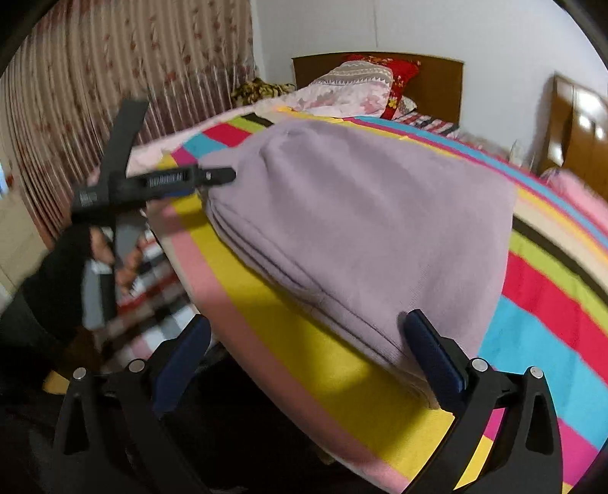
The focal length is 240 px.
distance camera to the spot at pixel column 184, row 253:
206 mm.
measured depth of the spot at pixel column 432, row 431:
83 mm.
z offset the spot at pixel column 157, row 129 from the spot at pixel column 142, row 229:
1160 mm.
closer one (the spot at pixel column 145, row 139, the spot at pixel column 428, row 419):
The spot at pixel column 428, row 419.
